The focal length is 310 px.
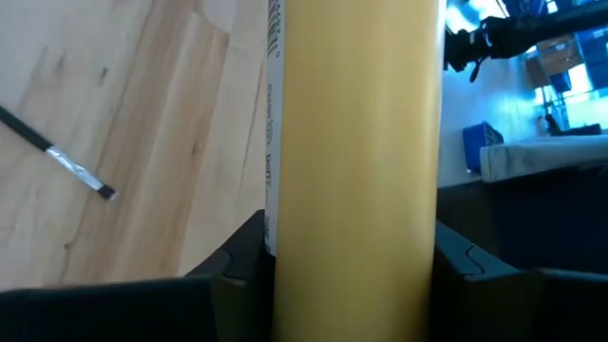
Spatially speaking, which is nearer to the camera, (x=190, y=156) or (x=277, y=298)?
(x=277, y=298)

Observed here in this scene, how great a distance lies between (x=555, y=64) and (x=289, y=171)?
6441 millimetres

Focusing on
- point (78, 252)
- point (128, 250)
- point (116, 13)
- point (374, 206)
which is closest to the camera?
point (374, 206)

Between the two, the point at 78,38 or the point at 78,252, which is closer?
the point at 78,252

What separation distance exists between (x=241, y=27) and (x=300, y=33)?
31.3 centimetres

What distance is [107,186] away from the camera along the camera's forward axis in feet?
0.757

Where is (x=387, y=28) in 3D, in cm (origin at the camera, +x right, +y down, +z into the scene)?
(1.8, -3.3, 6.8)

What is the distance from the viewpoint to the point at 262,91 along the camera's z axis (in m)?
0.350

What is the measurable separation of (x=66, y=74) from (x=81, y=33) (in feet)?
0.123

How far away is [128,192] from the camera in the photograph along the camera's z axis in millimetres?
241

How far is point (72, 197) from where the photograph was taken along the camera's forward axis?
21.7cm

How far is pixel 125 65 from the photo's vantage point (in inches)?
10.08

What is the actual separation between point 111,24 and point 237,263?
27.9cm

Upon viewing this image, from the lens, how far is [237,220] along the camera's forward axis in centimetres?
30.1

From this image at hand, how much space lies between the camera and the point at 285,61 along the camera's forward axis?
0.244 feet

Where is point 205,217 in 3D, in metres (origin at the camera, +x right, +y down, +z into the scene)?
(-0.091, 0.039, 0.280)

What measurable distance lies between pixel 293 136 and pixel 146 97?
24.0 cm

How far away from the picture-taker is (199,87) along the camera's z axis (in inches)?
11.74

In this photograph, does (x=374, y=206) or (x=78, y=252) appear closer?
(x=374, y=206)

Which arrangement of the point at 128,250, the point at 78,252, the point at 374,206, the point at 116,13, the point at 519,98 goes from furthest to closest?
the point at 519,98 → the point at 116,13 → the point at 128,250 → the point at 78,252 → the point at 374,206

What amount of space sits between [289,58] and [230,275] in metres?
0.051

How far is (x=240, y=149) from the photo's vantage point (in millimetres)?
318

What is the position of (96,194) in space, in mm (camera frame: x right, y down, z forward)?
(-155, 15, 226)
